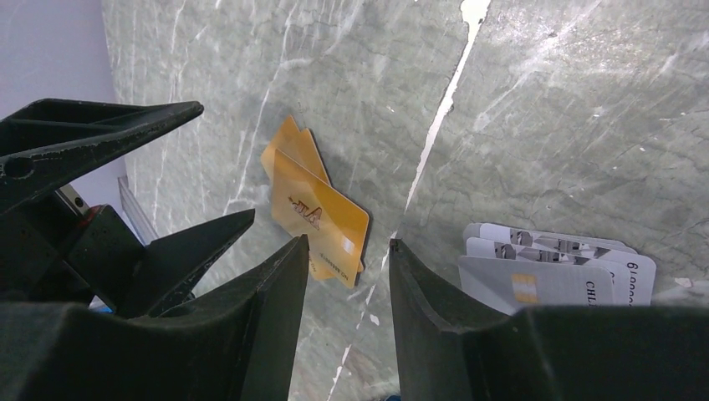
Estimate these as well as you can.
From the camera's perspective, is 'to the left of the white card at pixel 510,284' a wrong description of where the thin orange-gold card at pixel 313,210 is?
no
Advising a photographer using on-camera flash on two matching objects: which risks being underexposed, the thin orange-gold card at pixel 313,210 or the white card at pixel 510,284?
the thin orange-gold card
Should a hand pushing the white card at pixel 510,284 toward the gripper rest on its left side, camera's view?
no
